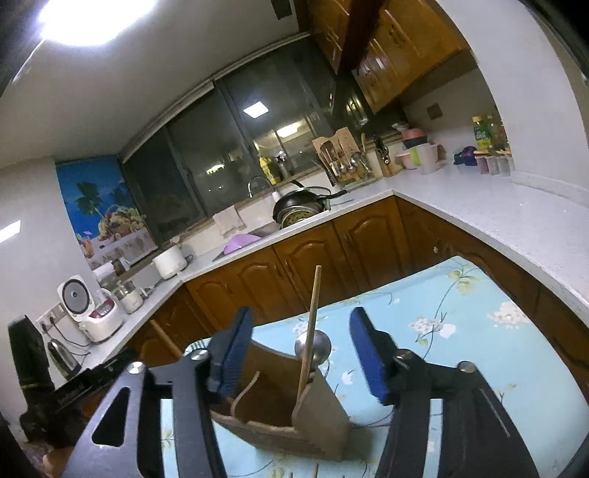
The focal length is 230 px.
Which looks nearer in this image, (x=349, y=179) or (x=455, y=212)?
(x=455, y=212)

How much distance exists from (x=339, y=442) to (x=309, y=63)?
2.058m

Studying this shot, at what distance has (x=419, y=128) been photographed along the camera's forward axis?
126.4 cm

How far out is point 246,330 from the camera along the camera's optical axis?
9.9 cm

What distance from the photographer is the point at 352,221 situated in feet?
3.525

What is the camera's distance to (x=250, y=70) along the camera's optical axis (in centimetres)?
137.7

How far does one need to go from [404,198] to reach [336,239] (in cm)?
40.1

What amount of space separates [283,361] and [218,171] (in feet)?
5.905

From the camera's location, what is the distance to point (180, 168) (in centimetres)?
169.0

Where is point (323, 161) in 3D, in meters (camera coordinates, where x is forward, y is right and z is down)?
(1.305, 0.152, -0.550)

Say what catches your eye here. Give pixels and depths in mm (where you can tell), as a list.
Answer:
- round spoon (318,348): 189 mm
- holder (291,416)
- chopstick (311,331)

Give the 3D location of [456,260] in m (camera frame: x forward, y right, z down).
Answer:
(0.395, 0.334, 0.019)

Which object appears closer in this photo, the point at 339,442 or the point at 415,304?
the point at 339,442

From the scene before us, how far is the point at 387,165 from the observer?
50.58 inches

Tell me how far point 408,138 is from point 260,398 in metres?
1.468

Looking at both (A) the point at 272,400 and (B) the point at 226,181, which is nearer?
(A) the point at 272,400

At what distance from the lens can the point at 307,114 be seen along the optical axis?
1.496m

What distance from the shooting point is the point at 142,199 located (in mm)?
1805
